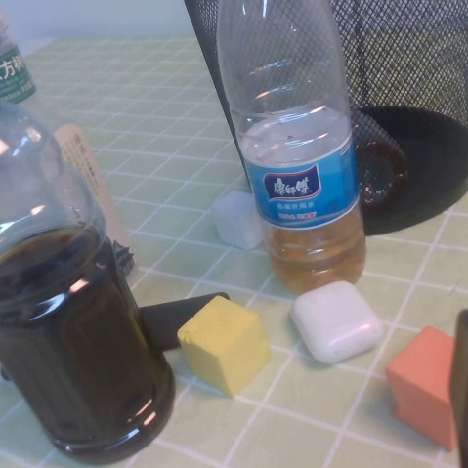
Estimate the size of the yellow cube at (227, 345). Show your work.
Real span ~ 5.6 cm
Endpoints: (197, 313), (255, 375)
Span in pixels = sqrt((255 - 197)**2 + (375 - 313)**2) = 85 px
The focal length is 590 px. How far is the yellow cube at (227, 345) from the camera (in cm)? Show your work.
Depth = focal length * real span / span in pixels = 590 * 5.6 / 85 = 38.9 cm
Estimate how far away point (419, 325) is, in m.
0.411
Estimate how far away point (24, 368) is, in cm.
30.0
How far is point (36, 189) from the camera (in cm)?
27.2
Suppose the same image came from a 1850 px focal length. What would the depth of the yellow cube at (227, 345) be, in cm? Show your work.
Depth = focal length * real span / span in pixels = 1850 * 5.6 / 85 = 121.9 cm
